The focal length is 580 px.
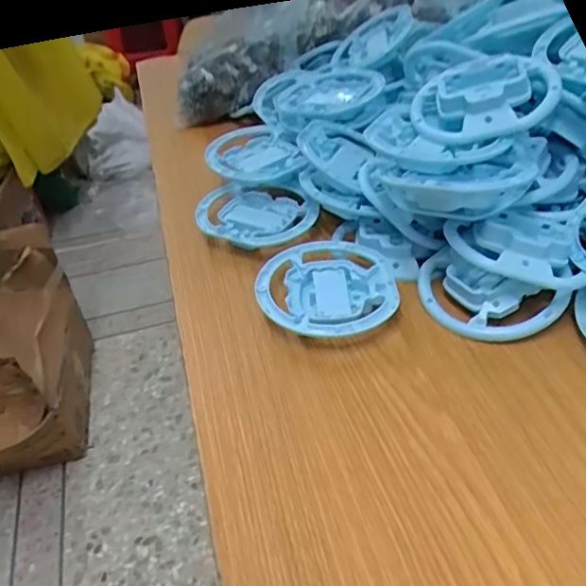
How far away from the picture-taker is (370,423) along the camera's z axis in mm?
355

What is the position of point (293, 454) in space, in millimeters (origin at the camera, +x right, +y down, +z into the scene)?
(0, 95, 342)

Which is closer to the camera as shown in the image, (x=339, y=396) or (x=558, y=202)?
(x=339, y=396)

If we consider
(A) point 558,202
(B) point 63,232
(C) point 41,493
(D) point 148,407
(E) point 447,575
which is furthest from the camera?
(B) point 63,232

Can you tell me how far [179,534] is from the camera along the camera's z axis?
3.768 feet

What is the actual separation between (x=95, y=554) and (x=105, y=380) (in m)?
0.559

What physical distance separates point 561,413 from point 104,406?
1.311 m

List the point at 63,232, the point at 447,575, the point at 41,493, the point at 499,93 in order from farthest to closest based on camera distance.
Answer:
the point at 63,232, the point at 41,493, the point at 499,93, the point at 447,575

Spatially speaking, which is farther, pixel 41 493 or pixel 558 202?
pixel 41 493

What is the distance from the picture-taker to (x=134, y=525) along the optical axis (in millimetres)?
1171

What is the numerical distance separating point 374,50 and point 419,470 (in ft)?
1.647

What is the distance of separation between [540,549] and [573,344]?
15.1 centimetres

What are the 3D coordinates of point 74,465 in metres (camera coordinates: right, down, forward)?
(-0.498, 0.392, 1.317)

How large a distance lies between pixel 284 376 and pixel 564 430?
176 mm

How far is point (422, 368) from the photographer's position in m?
0.388

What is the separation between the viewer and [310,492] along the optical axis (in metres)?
0.321

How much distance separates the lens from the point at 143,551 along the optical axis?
113.0 cm

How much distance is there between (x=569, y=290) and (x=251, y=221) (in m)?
0.271

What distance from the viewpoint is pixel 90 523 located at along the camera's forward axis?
118.3 cm

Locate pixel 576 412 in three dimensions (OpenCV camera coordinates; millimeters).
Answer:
(172, 72, 351)

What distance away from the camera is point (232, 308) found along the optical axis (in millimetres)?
448

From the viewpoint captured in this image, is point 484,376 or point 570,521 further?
point 484,376

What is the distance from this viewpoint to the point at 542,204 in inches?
17.40
